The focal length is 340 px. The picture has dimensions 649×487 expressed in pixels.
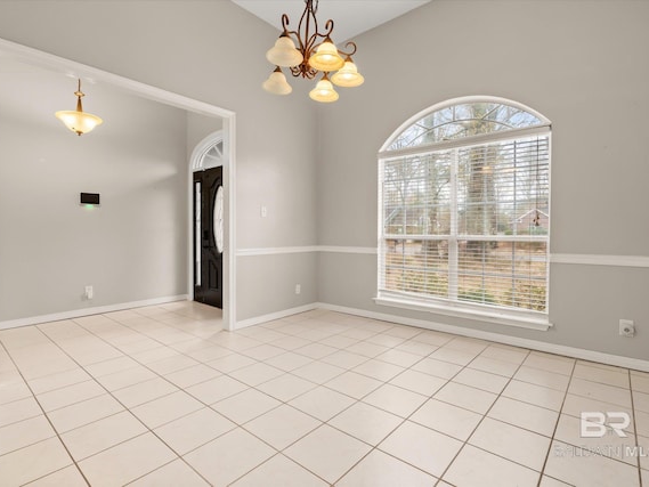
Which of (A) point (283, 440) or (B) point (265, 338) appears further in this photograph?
(B) point (265, 338)

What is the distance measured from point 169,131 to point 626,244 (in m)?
6.02

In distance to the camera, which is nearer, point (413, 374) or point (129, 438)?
point (129, 438)

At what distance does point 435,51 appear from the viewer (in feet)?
12.4

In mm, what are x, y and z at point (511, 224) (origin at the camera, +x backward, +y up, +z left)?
(-3323, 192, -1845)

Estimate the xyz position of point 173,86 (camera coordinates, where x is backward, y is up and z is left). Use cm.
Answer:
(-338, 155, 148)

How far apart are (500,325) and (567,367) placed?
687mm

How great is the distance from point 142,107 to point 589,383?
632 cm

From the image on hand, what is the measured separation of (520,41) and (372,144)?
182 centimetres

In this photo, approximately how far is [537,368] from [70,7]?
15.5ft

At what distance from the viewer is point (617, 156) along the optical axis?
2.74 m

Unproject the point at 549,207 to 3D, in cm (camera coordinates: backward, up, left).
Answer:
(-308, 33, -206)

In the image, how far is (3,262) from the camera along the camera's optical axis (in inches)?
160

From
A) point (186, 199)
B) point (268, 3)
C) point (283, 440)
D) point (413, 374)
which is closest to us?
point (283, 440)

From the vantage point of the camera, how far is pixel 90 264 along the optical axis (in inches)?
186

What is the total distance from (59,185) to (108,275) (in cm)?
133

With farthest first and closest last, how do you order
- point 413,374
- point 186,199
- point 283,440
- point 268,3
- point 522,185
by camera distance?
point 186,199, point 268,3, point 522,185, point 413,374, point 283,440

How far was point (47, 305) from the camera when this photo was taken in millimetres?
4357

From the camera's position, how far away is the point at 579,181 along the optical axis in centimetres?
291

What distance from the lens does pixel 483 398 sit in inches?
90.6

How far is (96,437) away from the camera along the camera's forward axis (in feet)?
6.23

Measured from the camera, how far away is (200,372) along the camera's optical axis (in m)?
2.77

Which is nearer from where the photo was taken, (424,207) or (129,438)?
(129,438)
